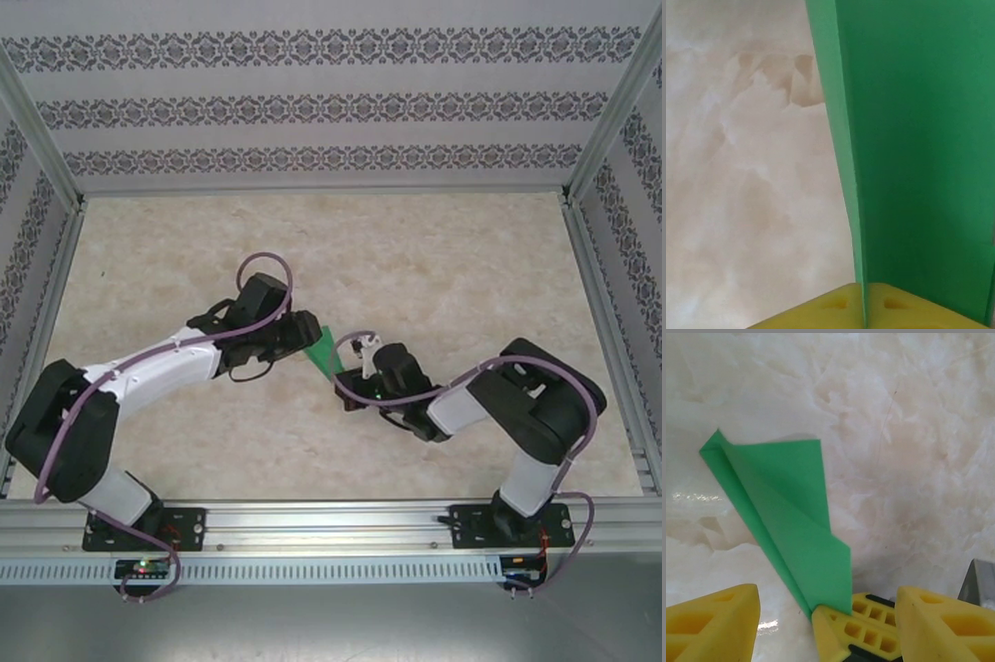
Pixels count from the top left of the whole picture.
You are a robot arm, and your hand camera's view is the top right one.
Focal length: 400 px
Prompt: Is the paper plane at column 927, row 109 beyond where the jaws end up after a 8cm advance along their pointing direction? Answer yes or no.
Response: No

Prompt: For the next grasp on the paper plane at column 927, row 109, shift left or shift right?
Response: right

